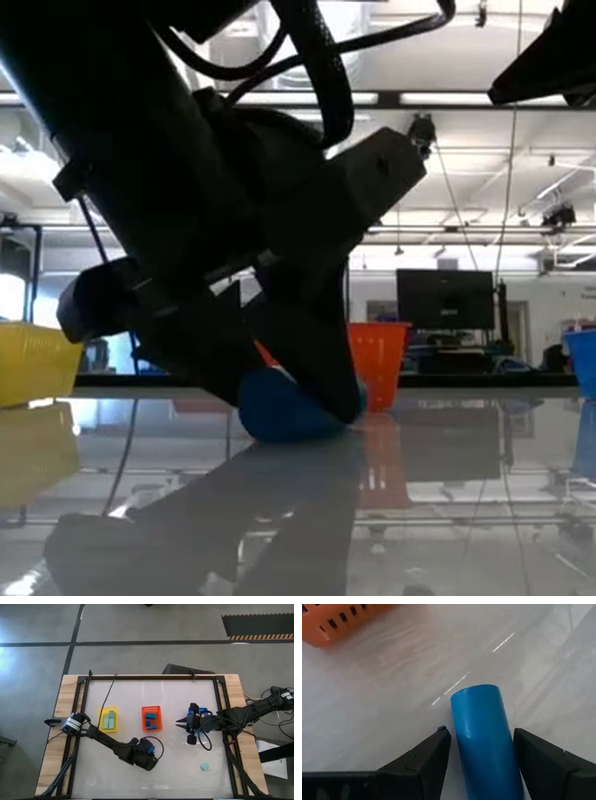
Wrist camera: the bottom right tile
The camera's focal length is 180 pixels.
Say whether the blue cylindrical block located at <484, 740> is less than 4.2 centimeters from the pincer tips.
yes
